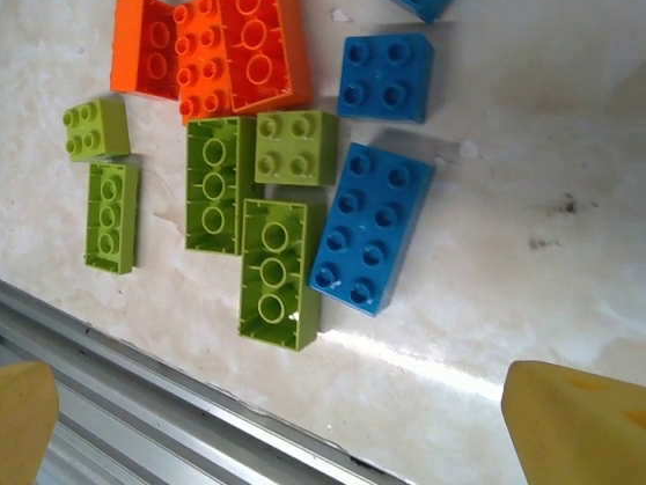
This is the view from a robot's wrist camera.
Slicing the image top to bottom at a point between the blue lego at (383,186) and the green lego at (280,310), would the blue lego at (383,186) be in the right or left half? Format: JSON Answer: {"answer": "right"}
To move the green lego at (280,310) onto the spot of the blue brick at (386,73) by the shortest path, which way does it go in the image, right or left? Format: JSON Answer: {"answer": "right"}
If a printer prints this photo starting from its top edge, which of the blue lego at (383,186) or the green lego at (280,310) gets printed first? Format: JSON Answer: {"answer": "the blue lego"}
